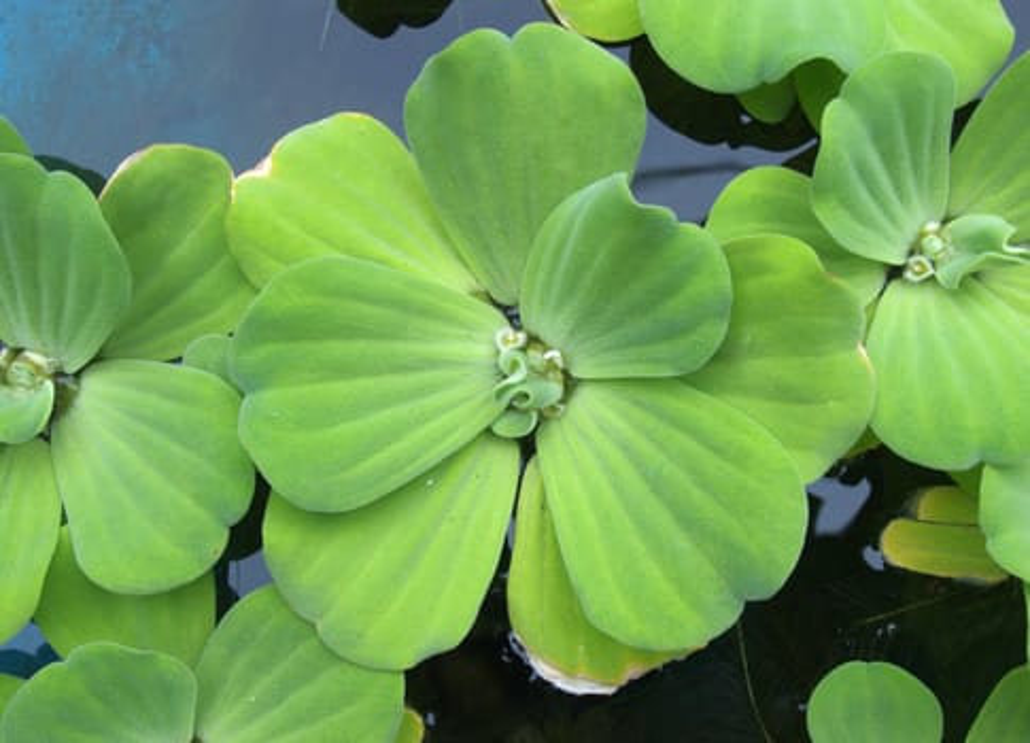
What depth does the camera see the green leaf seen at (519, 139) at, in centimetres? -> 42 centimetres
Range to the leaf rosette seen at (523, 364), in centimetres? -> 42 centimetres
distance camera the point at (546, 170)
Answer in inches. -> 17 inches
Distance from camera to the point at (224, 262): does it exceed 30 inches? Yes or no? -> no
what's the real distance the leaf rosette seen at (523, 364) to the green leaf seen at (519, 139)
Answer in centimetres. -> 5 centimetres
